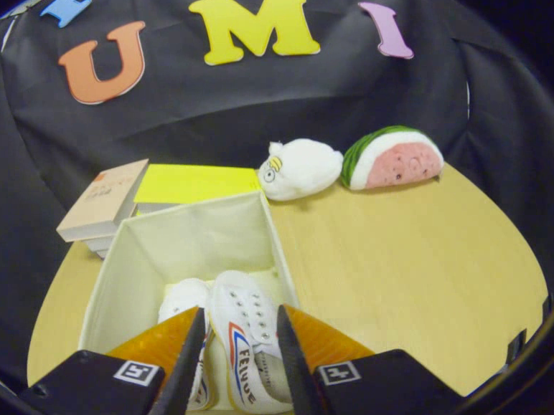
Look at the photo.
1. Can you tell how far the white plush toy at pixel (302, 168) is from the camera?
46.2 cm
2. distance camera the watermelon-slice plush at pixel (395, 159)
46.5 cm
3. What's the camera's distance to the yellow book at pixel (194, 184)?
44.9 cm
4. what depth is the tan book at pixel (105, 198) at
35.7 cm
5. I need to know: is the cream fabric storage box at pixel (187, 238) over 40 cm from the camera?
nope
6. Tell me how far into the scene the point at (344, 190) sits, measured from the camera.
53.8 cm
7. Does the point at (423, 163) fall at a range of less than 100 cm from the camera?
yep
